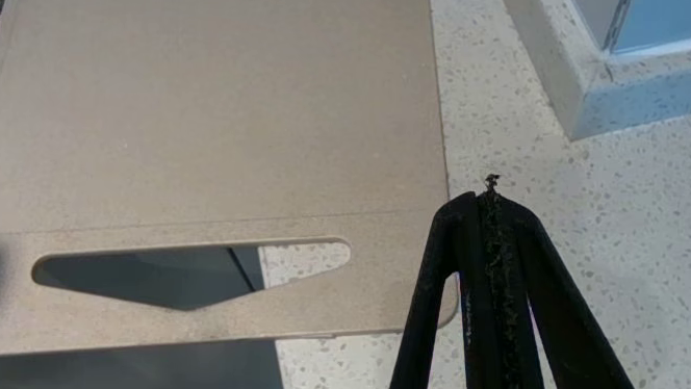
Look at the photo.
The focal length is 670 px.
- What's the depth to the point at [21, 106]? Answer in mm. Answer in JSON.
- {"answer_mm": 397}
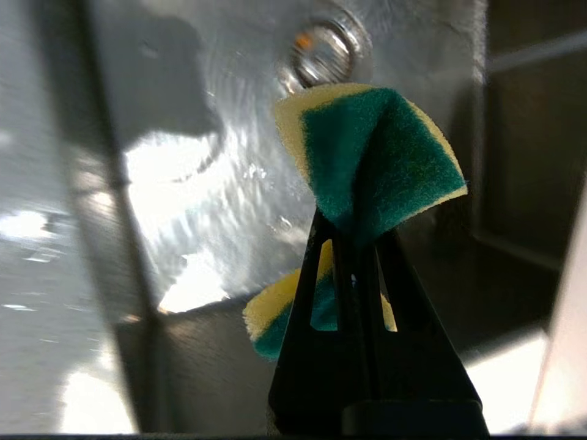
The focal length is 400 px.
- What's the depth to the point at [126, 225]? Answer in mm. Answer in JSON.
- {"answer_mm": 410}
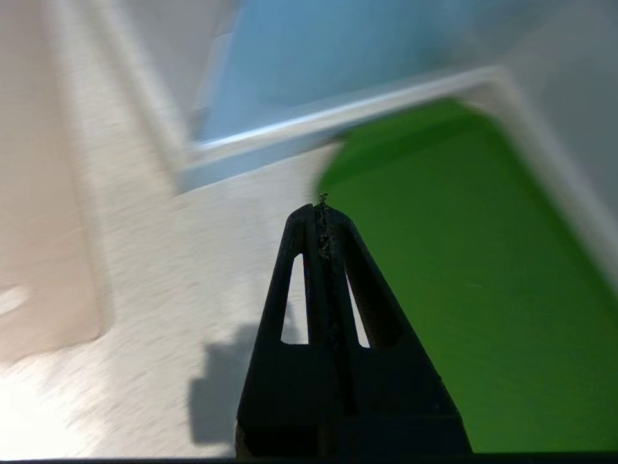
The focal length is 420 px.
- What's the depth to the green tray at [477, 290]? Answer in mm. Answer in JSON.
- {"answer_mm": 424}
